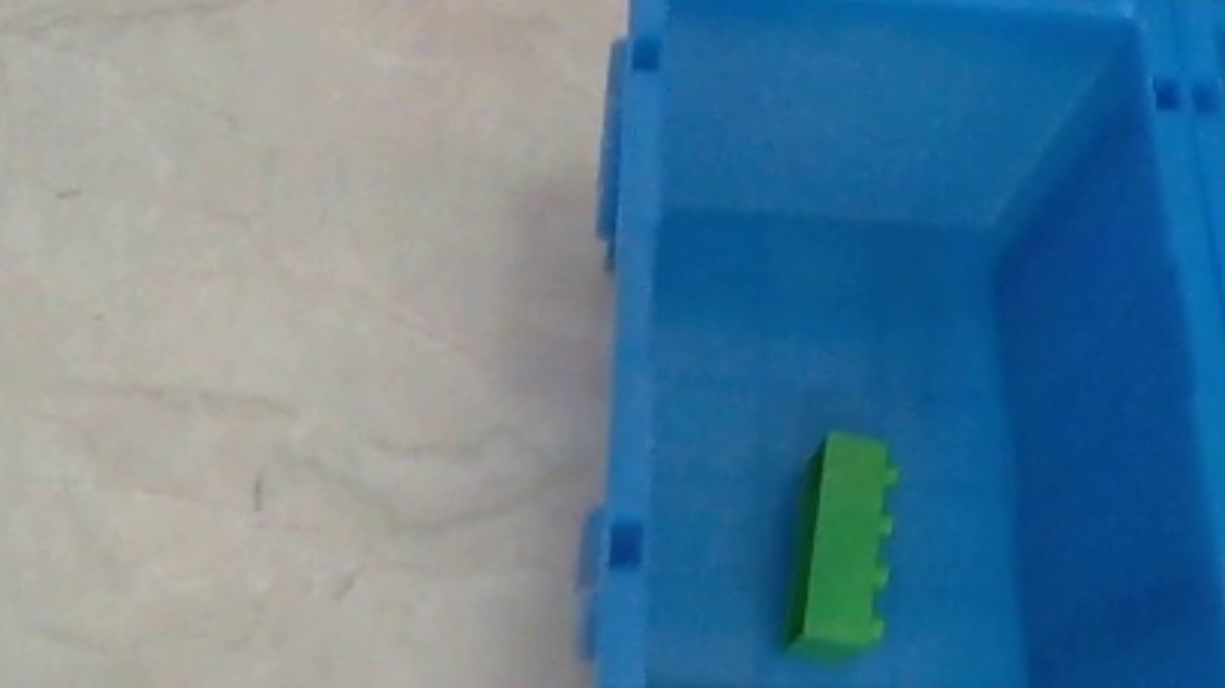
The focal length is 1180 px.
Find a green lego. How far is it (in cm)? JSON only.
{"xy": [848, 527], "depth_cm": 34.7}
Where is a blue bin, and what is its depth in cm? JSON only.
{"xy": [899, 211], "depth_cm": 41.6}
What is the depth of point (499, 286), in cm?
41.1
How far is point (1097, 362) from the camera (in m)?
0.336
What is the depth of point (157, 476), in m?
0.380
